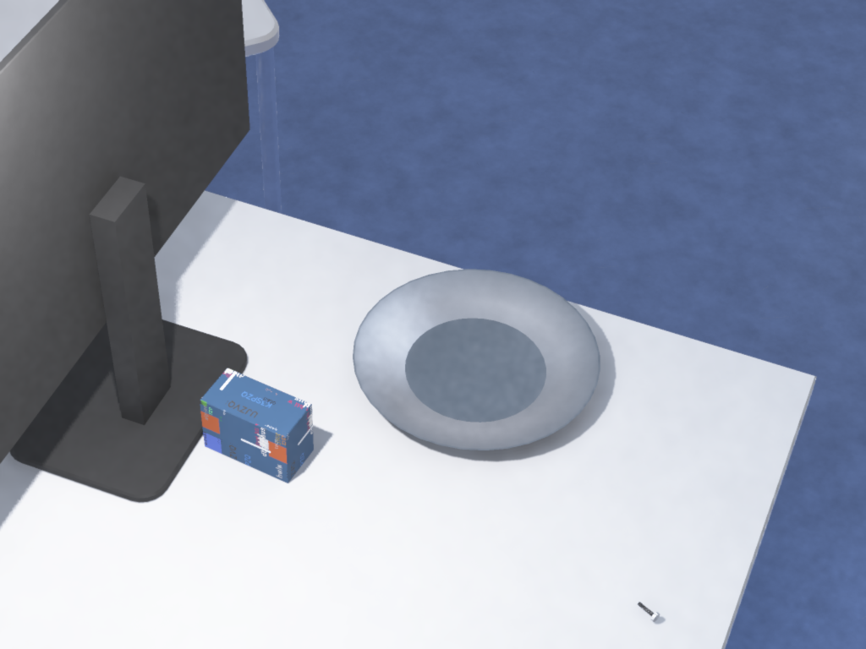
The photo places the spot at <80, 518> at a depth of 1.58 metres.
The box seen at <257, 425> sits 1.57 metres from the camera.
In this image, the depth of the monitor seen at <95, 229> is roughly 1.47 metres.
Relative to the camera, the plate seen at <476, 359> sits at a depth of 1.73 metres.
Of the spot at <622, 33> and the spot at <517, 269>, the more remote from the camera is the spot at <622, 33>.
